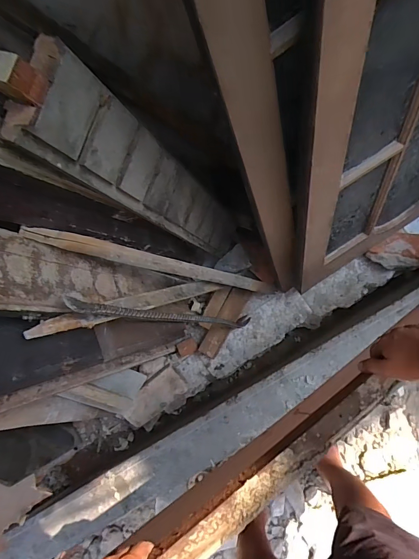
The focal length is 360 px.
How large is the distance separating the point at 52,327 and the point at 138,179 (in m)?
0.29

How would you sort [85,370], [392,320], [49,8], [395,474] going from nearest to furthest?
[49,8] < [85,370] < [392,320] < [395,474]

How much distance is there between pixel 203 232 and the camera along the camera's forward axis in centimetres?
97.3

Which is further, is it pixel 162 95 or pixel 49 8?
pixel 162 95

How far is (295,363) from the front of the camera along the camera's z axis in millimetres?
1029

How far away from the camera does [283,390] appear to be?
39.80 inches

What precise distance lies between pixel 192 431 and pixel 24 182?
30.23 inches

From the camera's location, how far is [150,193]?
2.282 ft

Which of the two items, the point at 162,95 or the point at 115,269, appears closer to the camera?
the point at 162,95

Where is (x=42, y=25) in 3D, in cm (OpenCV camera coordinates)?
(-20.4, -31.1, 44.0)

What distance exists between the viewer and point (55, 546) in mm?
1062

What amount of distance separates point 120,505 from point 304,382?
2.111 feet

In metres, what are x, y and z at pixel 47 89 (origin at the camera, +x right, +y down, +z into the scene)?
(-0.191, -0.223, 0.423)

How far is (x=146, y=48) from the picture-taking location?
0.66 metres

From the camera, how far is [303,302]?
1.24 m

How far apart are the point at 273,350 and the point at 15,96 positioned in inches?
41.95

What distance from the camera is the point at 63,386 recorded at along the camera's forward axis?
2.388 ft

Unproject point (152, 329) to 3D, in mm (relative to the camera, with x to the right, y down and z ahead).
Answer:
(-155, 135, 972)

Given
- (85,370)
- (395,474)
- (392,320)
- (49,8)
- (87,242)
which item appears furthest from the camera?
(395,474)

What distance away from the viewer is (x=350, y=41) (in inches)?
17.45

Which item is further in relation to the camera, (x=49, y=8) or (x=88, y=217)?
(x=88, y=217)

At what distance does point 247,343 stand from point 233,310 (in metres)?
0.12

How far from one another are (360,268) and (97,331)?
905 mm
